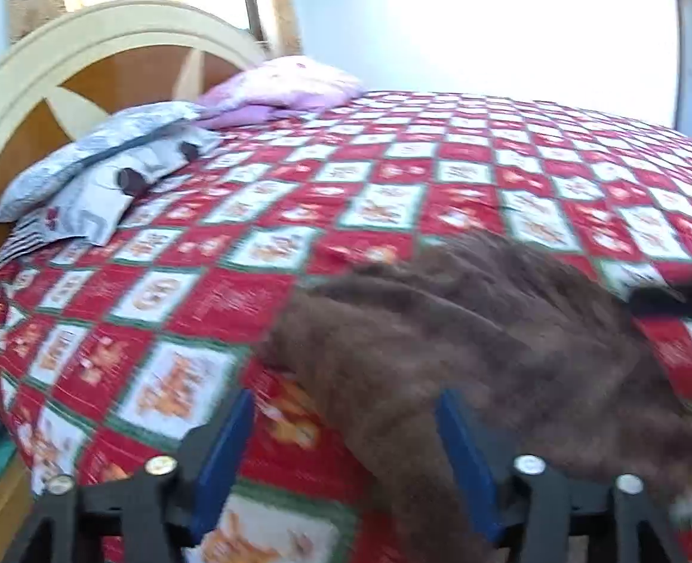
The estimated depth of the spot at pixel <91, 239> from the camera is 452 mm.
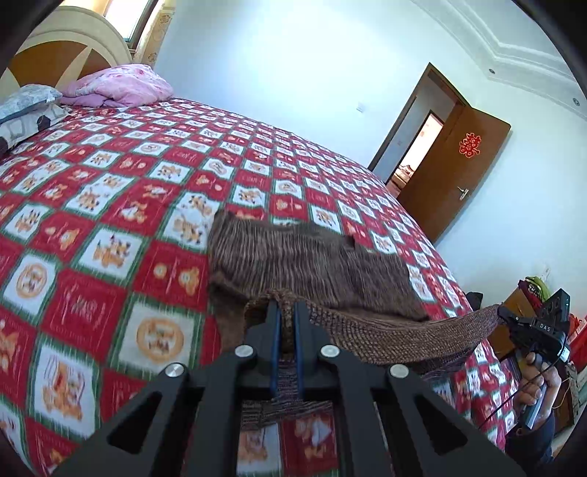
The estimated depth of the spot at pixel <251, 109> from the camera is 1837 mm.
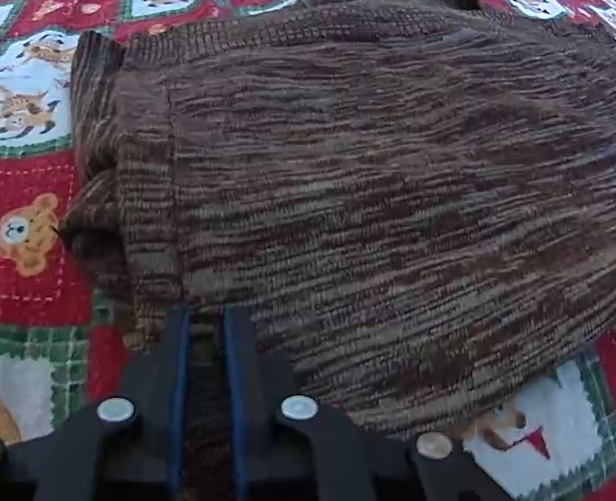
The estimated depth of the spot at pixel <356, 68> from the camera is 211 mm.
